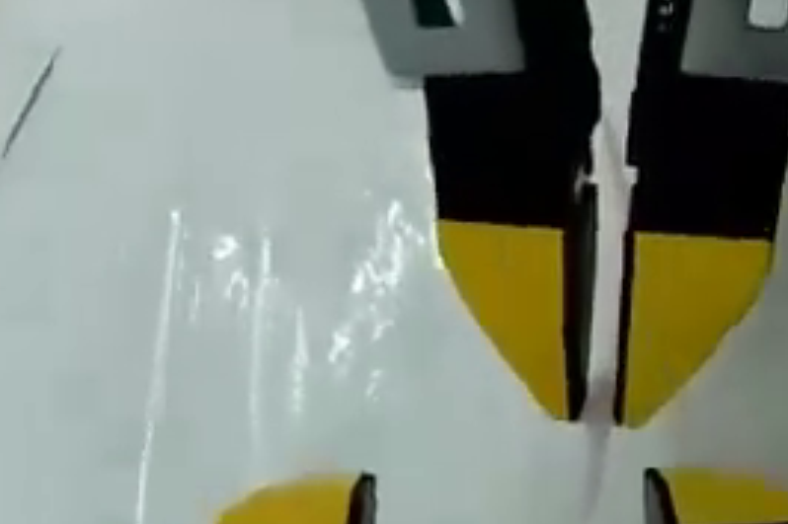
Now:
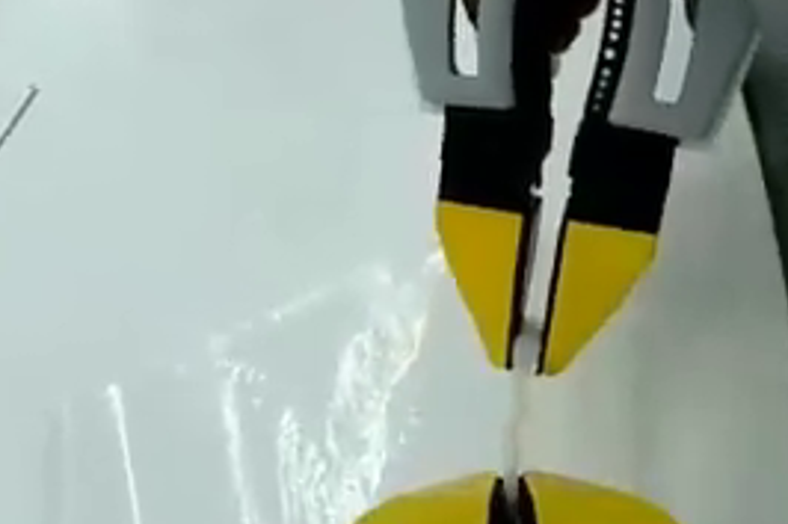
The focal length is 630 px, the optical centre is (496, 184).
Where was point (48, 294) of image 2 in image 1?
[77, 280]
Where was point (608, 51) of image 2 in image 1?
moved
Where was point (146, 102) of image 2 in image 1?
[164, 59]
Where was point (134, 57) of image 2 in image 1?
[151, 14]
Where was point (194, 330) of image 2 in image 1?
[226, 309]
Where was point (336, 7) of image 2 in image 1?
out of view
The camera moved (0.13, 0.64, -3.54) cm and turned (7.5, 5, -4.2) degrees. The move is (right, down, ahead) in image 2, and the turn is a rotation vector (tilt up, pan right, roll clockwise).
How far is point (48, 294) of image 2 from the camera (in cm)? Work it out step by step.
Match in image 1: (77, 280)
Lens distortion: too large to triangulate
Depth by eye ≈ 28.8 cm
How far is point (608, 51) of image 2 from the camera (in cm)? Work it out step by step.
Match in image 1: it moved, so can't triangulate
Depth by eye ≈ 13.3 cm
